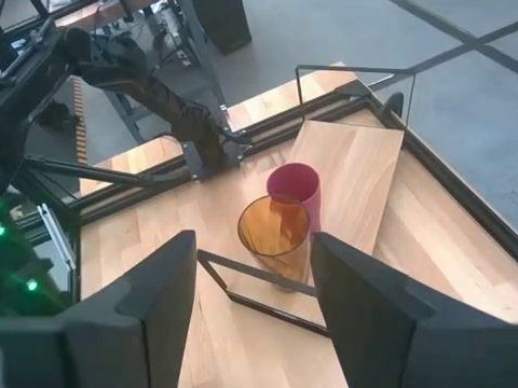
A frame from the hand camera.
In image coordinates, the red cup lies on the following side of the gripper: right.
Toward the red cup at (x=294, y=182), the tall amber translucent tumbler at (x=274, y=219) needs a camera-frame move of 3.4 cm to the right, 5.3 cm up and 3.1 cm forward.
